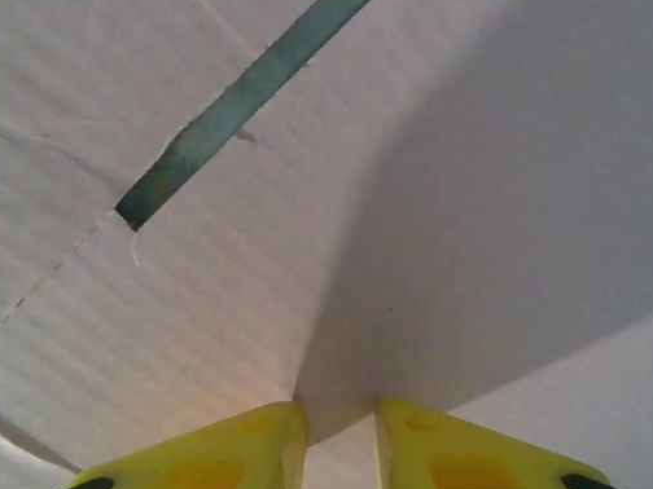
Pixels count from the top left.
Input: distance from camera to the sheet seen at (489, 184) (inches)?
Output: Measured from the camera, the sheet seen at (489, 184) is 3.5 in away.
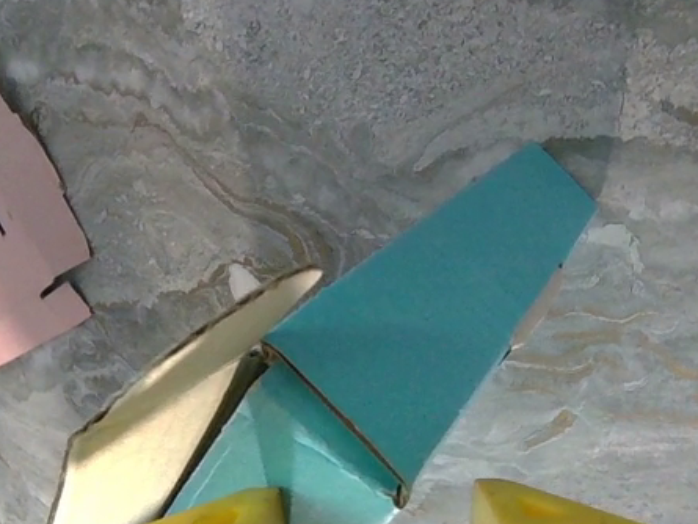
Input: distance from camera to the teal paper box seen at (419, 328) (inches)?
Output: Measured from the camera, the teal paper box seen at (419, 328) is 4.1 in away.
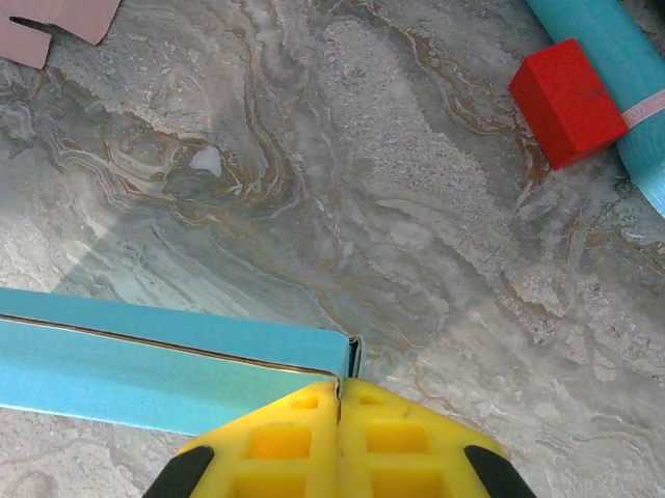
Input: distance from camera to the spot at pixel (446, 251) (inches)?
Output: Measured from the camera, the spot at pixel (446, 251) is 9.2 in away.
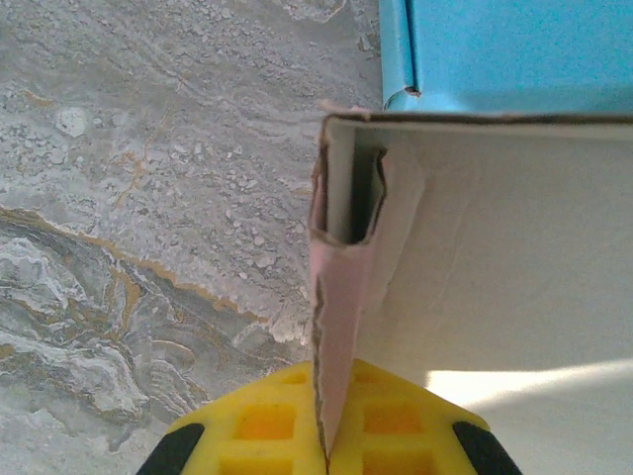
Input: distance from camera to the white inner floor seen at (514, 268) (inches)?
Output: Measured from the camera, the white inner floor seen at (514, 268) is 4.7 in away.
